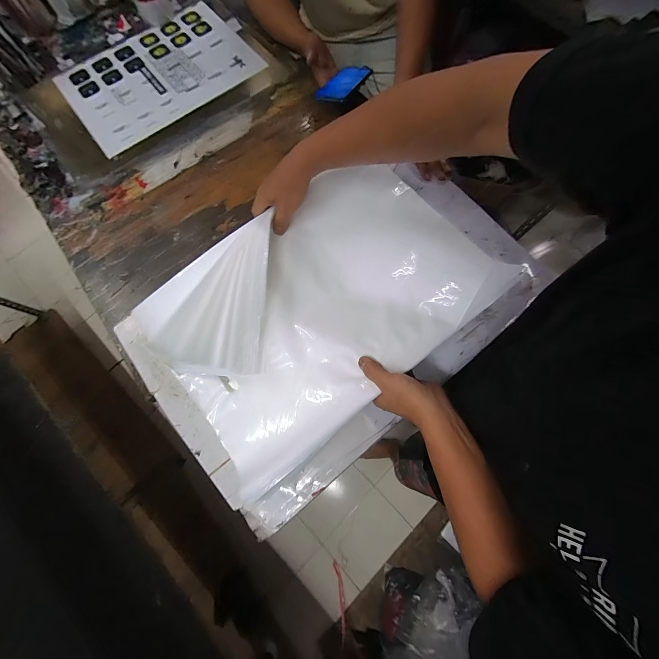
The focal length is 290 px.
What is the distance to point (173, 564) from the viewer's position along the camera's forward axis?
102.1 centimetres

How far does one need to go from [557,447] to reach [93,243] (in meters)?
0.897

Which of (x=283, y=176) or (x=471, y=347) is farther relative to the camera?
(x=471, y=347)

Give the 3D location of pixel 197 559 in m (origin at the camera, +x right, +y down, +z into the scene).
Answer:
(-0.487, 0.851, 1.056)

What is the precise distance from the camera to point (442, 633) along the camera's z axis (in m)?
0.871

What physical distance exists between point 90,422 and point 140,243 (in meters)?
0.974

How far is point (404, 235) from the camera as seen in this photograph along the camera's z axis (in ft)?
1.528

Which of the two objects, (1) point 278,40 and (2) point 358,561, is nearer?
(1) point 278,40

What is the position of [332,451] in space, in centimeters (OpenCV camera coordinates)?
(0.4, 20.7, 48.4)

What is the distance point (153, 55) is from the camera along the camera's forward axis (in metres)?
0.693

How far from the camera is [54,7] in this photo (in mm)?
676

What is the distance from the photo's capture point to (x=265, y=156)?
63.0cm

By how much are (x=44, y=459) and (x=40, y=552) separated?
29.7 centimetres

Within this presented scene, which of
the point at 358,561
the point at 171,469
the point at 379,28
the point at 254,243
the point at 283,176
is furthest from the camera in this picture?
the point at 171,469

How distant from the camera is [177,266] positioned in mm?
562

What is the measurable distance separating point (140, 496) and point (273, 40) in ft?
4.974

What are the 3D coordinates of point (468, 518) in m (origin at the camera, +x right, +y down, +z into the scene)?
(0.138, 0.187, 0.282)

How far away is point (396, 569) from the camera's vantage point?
1.025m

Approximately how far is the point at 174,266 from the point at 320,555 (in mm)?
1121

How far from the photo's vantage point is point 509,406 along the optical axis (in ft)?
1.574

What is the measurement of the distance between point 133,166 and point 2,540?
0.996m

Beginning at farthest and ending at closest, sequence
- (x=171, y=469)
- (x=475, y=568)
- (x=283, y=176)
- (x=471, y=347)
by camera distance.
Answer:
(x=171, y=469) > (x=471, y=347) > (x=283, y=176) > (x=475, y=568)

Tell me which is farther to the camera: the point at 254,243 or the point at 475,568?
the point at 254,243
